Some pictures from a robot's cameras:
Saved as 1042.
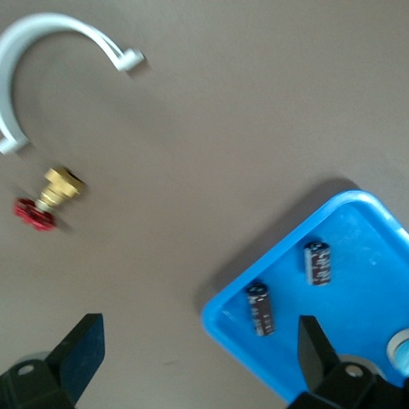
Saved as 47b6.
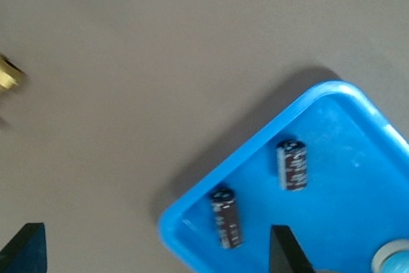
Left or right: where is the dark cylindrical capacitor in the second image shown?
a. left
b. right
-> b
